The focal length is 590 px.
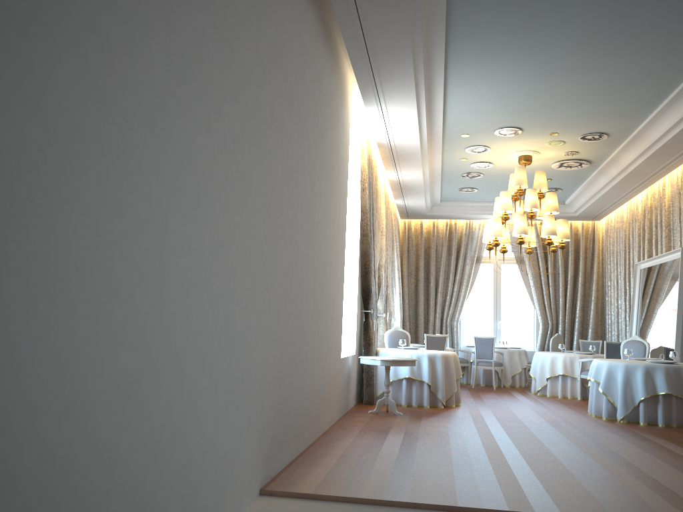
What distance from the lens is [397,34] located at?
5.85 m

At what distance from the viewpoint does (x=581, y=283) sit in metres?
14.6

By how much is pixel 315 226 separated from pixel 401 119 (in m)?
3.03

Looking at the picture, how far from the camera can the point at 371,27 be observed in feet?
18.9

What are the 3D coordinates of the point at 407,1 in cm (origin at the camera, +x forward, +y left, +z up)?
(527, -59, 227)

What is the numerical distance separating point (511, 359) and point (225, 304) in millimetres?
10960

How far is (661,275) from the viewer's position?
404 inches

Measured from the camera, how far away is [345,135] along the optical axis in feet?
24.9

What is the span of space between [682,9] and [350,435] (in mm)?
5407

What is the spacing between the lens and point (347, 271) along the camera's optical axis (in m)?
9.14

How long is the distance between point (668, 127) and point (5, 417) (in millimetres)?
8958

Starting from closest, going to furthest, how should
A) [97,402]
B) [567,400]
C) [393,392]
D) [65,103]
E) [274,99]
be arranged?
[65,103]
[97,402]
[274,99]
[393,392]
[567,400]

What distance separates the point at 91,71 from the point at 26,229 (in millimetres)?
651

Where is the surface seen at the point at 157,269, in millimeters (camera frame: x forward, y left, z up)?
(2579, 801, -60)

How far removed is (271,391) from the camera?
173 inches

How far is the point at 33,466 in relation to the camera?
1802 millimetres

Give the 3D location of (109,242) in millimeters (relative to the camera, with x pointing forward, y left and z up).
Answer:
(2198, 861, 51)

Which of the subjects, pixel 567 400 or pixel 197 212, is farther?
pixel 567 400

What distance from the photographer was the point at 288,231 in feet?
15.8

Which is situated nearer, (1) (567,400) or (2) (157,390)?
(2) (157,390)

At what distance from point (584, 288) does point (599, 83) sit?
8462mm

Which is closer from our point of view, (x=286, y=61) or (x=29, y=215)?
(x=29, y=215)

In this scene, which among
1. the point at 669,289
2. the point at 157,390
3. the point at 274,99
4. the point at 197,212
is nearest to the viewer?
the point at 157,390
